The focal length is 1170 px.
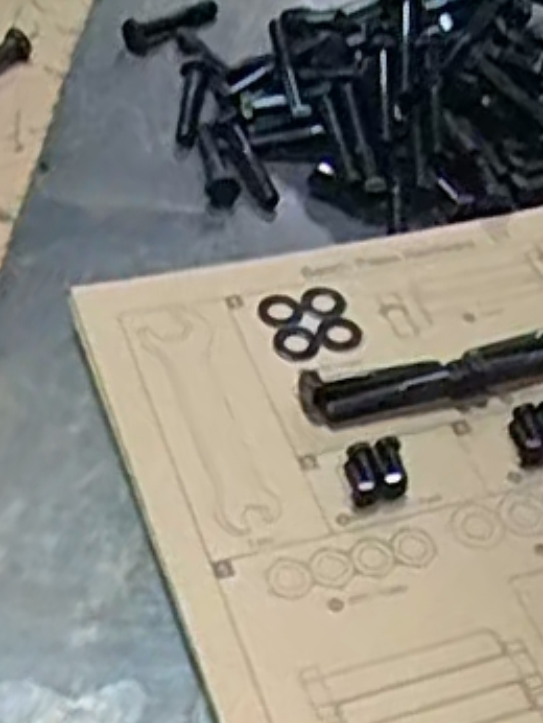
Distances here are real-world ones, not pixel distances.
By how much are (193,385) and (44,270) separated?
10.9 centimetres

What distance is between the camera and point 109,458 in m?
0.460

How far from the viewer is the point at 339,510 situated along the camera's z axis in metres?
0.436

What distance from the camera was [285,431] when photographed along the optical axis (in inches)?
18.31

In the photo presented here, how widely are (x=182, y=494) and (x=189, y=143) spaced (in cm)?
24.2

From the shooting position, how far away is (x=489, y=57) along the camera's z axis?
620mm

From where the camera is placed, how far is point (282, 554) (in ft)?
1.379

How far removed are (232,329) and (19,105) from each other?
213mm

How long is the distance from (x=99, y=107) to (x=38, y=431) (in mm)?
234

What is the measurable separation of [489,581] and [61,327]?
0.218 metres

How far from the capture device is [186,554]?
412mm

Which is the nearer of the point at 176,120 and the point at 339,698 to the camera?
the point at 339,698

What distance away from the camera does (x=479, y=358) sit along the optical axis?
1.586 feet

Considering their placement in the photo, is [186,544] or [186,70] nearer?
[186,544]

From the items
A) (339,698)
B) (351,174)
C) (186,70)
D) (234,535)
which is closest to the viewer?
(339,698)

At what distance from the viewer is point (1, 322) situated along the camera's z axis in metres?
0.516

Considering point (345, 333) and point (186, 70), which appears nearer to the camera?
point (345, 333)

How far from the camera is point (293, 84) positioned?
0.616m

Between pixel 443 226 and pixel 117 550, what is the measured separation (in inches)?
9.24

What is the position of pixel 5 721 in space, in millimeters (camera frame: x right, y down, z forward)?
(-88, 119, 381)

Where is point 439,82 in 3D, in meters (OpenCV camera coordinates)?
(0.087, -0.143, 0.608)

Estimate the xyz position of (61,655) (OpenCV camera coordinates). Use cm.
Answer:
(-7.2, 10.1, 40.0)

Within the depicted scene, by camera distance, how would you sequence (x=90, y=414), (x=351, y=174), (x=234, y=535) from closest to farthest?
1. (x=234, y=535)
2. (x=90, y=414)
3. (x=351, y=174)
